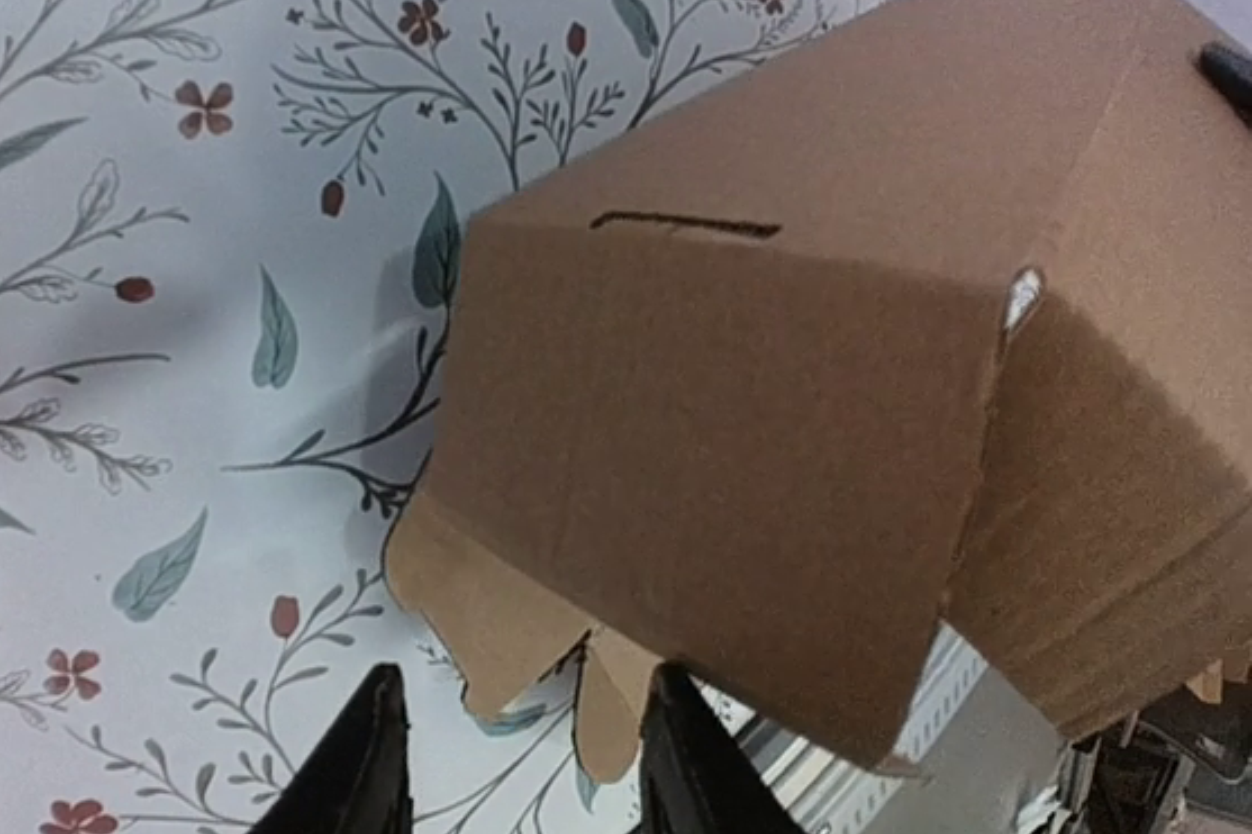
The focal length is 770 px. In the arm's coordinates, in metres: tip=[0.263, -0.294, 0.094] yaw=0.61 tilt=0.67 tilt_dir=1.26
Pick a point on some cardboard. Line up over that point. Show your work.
Cardboard: pixel (754, 439)
Going straight down, the gripper lands at: (315, 511)
Gap right in the image ≈ 0.017 m
Gap up in the image ≈ 0.038 m
Image right, in the arm's axes = (cos(yaw), sin(yaw)) = (cos(0.61), sin(0.61)) = (0.820, 0.573)
Image up, in the arm's axes = (-sin(yaw), cos(yaw)) = (-0.573, 0.820)
Move = gap right · image right + gap up · image up = 0.017 · (0.820, 0.573) + 0.038 · (-0.573, 0.820) = (-0.008, 0.041) m
Goal = tip + move = (0.263, -0.294) + (-0.008, 0.041) = (0.255, -0.253) m
Distance to move = √((-0.008)² + 0.041²) = 0.042 m
Lined up before the move (within 0.02 m)? 0.042 ≥ 0.02, so no
